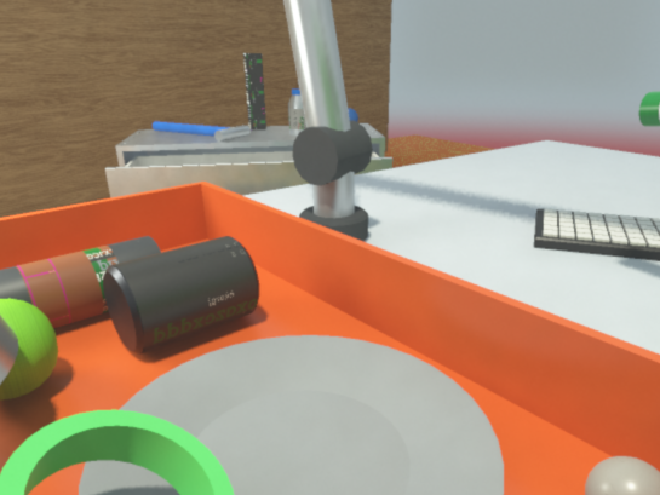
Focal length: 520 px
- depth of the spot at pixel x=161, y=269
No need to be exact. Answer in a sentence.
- The range from the camera to the spot at pixel x=161, y=269 is 41 cm.
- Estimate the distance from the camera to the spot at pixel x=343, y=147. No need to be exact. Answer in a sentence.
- The image puts the spot at pixel x=343, y=147 at a depth of 61 cm.
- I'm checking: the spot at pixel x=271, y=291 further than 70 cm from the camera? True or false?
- False
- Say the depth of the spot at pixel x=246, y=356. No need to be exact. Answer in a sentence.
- The z-distance from the camera to the spot at pixel x=246, y=356 is 39 cm.
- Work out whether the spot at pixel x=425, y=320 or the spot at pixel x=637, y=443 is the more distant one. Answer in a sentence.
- Of the spot at pixel x=425, y=320 and the spot at pixel x=637, y=443, the one with the larger depth is the spot at pixel x=425, y=320.
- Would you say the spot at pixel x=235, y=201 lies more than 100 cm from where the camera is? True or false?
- False
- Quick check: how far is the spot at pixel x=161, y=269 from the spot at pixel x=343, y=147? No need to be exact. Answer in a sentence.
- The spot at pixel x=161, y=269 and the spot at pixel x=343, y=147 are 28 cm apart.
